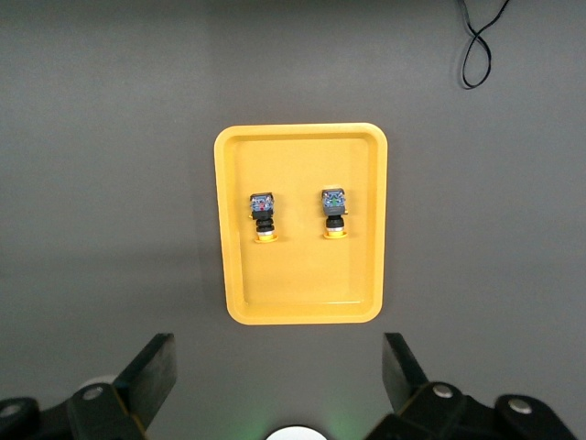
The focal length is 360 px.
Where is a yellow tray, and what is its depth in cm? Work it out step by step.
Position in the image: (302, 284)
Endpoints: (300, 124), (303, 323)
Apparent span = sqrt((303 - 300)**2 + (323 - 124)**2) = 199 px
Actual span ~ 33.2 cm
Distance from the camera = focal length * actual span / apparent span = 360 * 33.2 / 199 = 60.1 cm
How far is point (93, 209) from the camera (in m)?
0.597
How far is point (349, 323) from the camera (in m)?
0.638
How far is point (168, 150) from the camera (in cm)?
57.1
